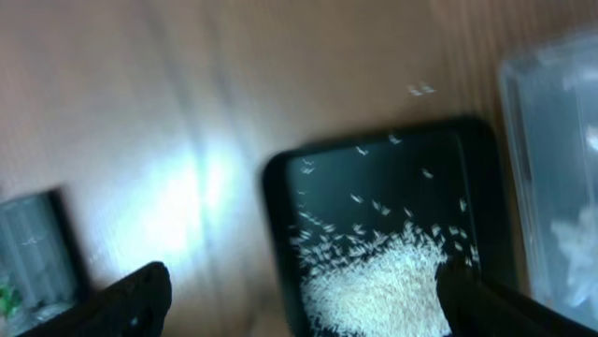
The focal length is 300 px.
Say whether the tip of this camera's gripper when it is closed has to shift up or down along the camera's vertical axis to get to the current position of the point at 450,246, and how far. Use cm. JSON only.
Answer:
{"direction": "down", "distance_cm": 3.7}

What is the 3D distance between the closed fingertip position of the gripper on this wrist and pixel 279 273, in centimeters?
20.9

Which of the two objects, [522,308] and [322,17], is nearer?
[522,308]

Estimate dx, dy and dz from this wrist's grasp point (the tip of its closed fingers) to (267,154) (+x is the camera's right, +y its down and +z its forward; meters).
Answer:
(-0.030, -0.047, 0.187)

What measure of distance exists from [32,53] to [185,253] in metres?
0.242

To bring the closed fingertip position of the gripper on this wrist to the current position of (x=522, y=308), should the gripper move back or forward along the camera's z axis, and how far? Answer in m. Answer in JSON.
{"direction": "back", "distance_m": 0.032}

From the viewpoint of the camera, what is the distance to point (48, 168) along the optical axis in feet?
0.986

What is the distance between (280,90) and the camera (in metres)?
0.275

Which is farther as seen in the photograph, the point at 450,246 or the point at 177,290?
the point at 177,290

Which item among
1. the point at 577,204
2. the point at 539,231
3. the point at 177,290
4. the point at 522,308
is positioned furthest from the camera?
the point at 177,290

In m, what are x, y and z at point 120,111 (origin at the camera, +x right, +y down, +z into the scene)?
(-0.174, -0.055, 0.289)

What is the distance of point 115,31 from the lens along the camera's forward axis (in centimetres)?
28.1

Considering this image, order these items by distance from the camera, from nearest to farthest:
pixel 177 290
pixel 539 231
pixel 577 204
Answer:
pixel 577 204, pixel 539 231, pixel 177 290

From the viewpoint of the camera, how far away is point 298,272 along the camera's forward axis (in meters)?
0.291

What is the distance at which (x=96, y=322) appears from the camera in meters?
0.062

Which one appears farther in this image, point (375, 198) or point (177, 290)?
point (177, 290)

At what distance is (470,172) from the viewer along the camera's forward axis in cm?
26.7

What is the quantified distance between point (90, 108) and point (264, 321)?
0.885ft

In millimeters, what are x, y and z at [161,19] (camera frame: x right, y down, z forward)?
(-129, -138, 277)

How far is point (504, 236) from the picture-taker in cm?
27.1

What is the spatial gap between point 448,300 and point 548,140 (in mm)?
225

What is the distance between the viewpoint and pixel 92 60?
28.6cm

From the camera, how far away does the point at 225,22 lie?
273 millimetres

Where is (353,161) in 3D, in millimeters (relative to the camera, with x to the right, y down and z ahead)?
(47, -7, 274)

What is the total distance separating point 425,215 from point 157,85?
0.276 meters

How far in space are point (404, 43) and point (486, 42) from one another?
0.227ft
